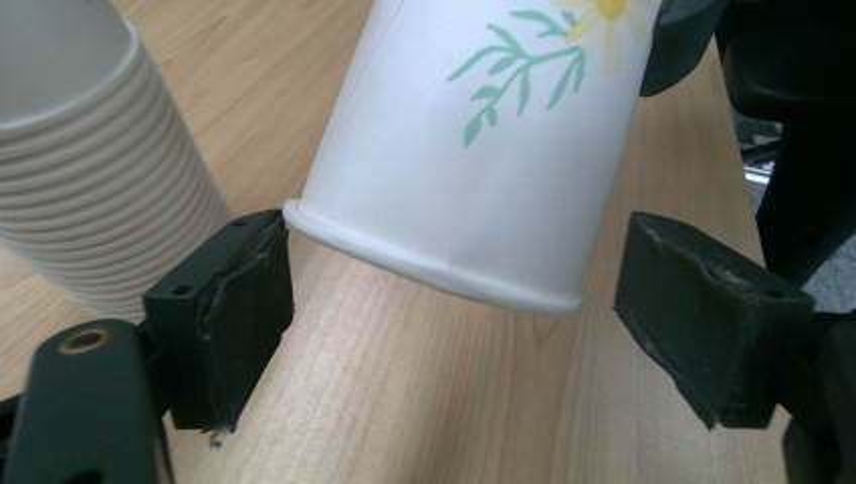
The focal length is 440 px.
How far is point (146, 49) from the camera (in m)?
0.142
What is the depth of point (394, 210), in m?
0.087
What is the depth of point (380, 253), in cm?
8.7
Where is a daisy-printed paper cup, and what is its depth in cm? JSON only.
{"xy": [459, 184], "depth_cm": 8.5}
